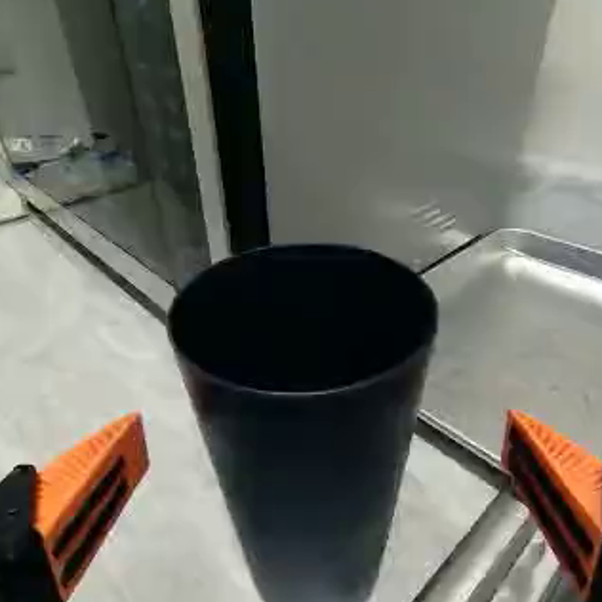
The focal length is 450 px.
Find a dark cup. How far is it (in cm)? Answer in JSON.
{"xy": [300, 341], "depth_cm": 20.1}
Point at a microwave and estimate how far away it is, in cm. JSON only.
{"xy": [237, 46], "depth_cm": 20.6}
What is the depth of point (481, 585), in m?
0.234
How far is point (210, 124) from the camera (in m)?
0.218
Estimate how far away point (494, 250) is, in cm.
50.6
